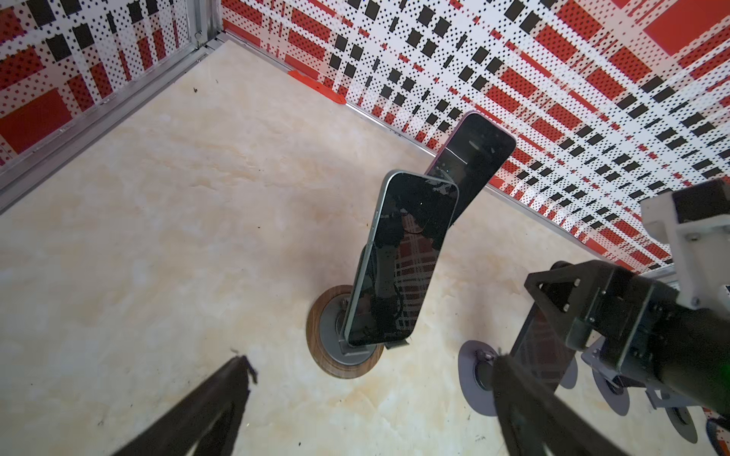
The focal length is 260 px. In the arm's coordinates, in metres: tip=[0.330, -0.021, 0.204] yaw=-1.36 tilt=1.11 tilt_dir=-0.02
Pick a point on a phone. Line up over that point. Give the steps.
Phone: pixel (416, 200)
Going straight down, the gripper lands at: (279, 398)
Error right in the image ≈ 0.054 m
Error up in the image ≈ 0.114 m
Image right, in the arm's axes = (cos(yaw), sin(yaw)) = (cos(-1.36), sin(-1.36)) = (0.209, -0.978)
Image up, in the arm's axes = (-sin(yaw), cos(yaw)) = (0.978, 0.209)
Move = error right × image right + error up × image up = 0.054 × (0.209, -0.978) + 0.114 × (0.978, 0.209) = (0.123, -0.029) m
Goal = tip + move = (0.330, -0.021) + (0.123, -0.029) = (0.453, -0.050) m
Length of the move = √(0.123² + (-0.029)²) = 0.126 m
Lined up before moving (within 0.02 m)? 0.126 ≥ 0.02, so no
